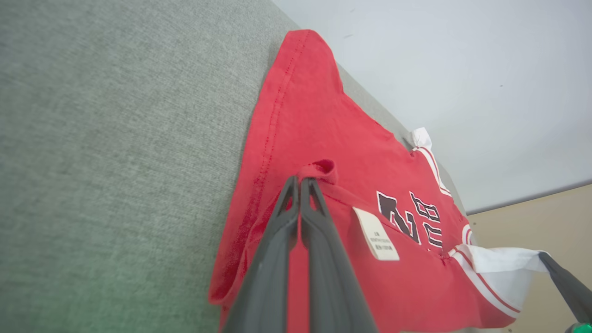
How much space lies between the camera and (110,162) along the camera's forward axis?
0.285 ft

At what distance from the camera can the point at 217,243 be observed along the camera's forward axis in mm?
105

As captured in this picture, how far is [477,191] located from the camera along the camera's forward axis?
3.332 ft

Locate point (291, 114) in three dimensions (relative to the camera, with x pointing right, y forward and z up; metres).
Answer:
(-0.004, 0.174, 0.048)

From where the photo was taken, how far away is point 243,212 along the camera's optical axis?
0.383ft

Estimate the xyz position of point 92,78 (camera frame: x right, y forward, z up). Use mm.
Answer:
(-88, 92, 42)

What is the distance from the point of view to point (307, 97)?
0.194 meters

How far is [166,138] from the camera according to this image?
10.5 centimetres

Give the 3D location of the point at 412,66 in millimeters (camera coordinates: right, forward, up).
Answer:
(268, 507, 252)

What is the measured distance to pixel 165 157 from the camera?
10.2 cm

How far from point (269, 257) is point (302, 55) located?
19.1 cm

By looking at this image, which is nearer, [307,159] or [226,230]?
[226,230]

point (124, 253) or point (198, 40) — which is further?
point (198, 40)

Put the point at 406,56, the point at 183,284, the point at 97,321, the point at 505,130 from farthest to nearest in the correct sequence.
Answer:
1. the point at 505,130
2. the point at 406,56
3. the point at 183,284
4. the point at 97,321

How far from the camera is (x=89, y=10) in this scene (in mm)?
100

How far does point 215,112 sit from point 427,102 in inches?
24.85

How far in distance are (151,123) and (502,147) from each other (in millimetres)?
1027

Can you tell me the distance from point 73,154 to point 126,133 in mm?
20

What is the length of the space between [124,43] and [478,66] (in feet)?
2.236

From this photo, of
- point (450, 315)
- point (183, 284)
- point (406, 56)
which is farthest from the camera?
point (406, 56)

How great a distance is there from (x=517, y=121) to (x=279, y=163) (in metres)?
0.870

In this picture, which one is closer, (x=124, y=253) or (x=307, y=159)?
(x=124, y=253)

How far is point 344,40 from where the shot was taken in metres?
0.456
